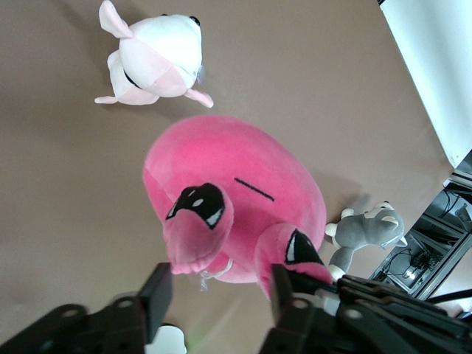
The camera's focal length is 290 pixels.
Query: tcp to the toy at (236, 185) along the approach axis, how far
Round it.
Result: Close to 9 cm.
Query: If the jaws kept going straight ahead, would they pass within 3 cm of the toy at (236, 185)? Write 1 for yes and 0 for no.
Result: 0
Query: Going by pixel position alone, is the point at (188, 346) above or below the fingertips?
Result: The point at (188, 346) appears below the fingertips in the picture.
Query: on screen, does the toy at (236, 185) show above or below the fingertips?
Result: The toy at (236, 185) appears above the fingertips in the frame.
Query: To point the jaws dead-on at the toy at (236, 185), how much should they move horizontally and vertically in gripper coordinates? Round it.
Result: The gripper should go 1 cm to the right and 5 cm up.
